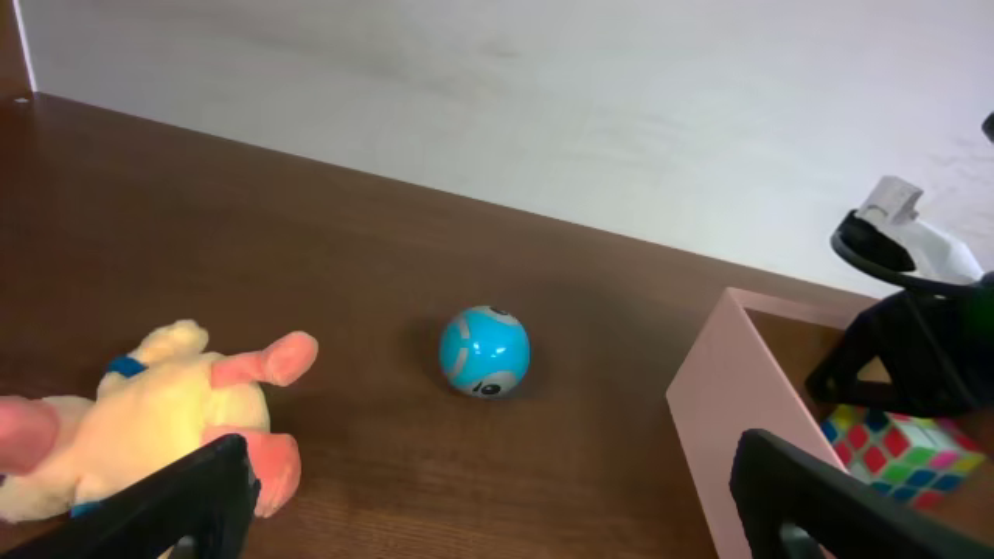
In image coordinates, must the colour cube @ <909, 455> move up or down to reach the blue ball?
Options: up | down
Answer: up
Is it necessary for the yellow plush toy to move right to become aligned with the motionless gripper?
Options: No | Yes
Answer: Yes
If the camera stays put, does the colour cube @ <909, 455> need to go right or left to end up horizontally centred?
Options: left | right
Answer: left
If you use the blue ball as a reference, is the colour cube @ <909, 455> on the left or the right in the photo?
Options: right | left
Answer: right
